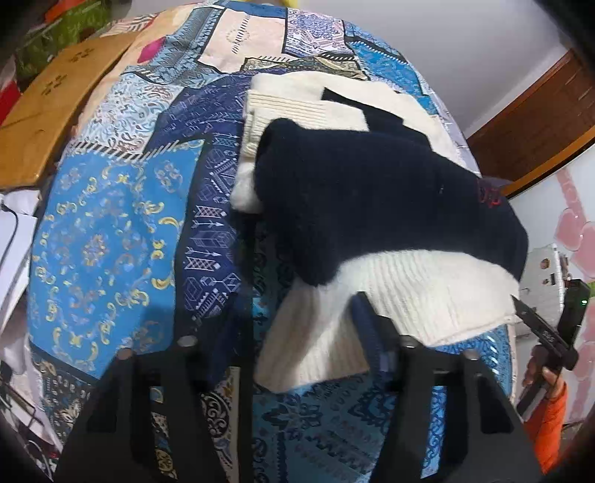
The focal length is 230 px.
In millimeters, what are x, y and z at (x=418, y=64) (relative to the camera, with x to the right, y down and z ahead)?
(890, -1297, 1125)

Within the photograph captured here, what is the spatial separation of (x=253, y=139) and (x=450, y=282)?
17.3 centimetres

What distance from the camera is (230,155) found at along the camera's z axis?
17.3cm

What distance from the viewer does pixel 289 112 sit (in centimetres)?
17.0

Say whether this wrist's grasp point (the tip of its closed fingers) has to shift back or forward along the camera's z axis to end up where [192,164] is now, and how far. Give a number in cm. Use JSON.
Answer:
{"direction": "forward", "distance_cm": 3.4}

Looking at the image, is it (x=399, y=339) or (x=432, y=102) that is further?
(x=432, y=102)

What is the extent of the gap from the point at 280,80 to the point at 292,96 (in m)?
0.03

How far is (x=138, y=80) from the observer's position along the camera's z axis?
0.20 m

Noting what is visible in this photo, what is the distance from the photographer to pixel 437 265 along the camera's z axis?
0.14m

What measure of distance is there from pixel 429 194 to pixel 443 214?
0.069 feet

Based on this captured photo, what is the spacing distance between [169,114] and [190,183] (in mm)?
130

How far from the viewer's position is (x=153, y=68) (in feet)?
0.71

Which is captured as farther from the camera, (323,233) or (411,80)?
(411,80)

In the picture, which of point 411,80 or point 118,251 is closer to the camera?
point 118,251

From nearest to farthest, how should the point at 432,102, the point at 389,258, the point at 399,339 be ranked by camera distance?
1. the point at 399,339
2. the point at 389,258
3. the point at 432,102

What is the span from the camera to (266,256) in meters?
0.14

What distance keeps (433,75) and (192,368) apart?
2.06m

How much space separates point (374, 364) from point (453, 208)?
122 mm

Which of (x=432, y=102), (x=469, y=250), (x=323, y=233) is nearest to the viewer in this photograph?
(x=323, y=233)

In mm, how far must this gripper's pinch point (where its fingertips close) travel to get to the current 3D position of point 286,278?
14

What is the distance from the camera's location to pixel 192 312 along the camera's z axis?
4.77 inches

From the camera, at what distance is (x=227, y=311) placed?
9.2cm

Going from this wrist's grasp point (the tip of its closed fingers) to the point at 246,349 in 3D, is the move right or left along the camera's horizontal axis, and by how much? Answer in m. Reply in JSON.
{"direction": "left", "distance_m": 0.027}

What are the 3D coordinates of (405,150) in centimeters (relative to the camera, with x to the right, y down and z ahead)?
(6.4, -5.3, 11.7)

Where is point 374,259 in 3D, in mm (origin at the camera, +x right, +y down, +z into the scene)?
(43, 11, 124)

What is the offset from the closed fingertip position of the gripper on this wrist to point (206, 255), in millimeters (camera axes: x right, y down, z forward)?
(-58, -25, 6)

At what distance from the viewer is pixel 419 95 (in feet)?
1.51
